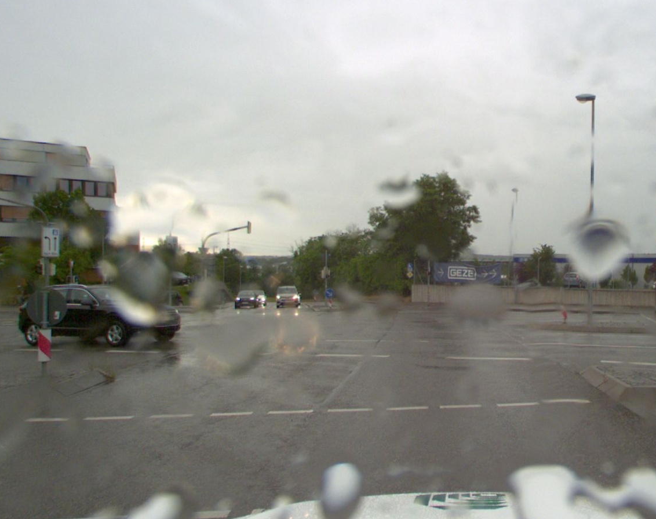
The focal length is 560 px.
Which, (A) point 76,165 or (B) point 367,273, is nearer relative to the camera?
(A) point 76,165

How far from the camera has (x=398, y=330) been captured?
1846 cm

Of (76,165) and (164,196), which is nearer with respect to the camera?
(164,196)

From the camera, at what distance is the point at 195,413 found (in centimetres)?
728

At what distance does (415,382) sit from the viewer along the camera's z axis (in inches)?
339

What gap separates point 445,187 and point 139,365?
3945cm

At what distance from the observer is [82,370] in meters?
10.3

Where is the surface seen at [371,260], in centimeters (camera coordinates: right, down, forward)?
(616, 6, 7348)

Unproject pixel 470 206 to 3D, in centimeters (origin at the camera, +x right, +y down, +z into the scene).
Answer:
(1316, -474, 4971)

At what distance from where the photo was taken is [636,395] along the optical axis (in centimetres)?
656

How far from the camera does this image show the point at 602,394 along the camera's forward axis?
6854mm

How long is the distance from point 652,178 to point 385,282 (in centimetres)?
5791

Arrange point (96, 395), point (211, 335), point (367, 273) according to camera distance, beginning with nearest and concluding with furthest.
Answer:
point (96, 395)
point (211, 335)
point (367, 273)

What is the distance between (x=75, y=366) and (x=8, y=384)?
2.84ft

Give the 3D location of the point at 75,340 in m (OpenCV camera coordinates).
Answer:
(-3.89, 1.30, 10.15)

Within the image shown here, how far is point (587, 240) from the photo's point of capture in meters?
18.4

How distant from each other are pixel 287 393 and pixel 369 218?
5166cm

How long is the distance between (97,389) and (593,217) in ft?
51.6

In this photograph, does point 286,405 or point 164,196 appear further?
point 164,196

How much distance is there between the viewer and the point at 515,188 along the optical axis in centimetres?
3699

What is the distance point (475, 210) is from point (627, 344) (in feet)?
124

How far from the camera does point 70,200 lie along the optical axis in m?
61.3

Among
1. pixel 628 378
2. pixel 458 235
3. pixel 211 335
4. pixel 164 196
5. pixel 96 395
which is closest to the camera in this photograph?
pixel 628 378
